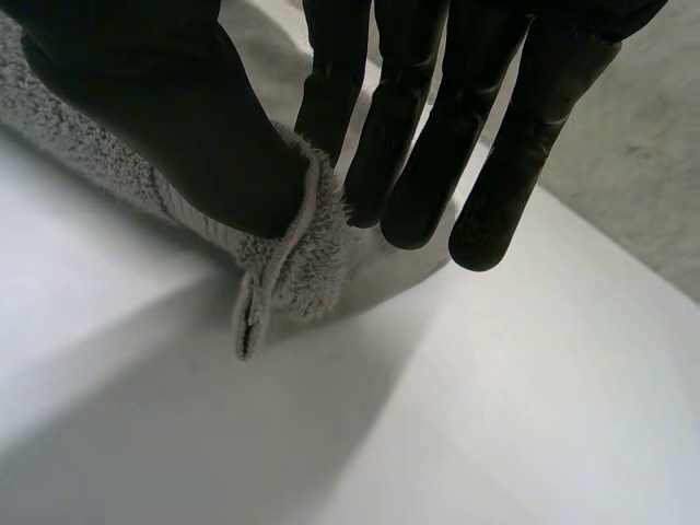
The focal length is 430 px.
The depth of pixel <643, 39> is 52 cm.
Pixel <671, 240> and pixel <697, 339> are 18 cm apart.
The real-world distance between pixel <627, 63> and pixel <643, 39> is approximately 3 cm.
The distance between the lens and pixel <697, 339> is 46 cm.
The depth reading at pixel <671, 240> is 58 cm.
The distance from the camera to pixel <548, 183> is 63 cm.
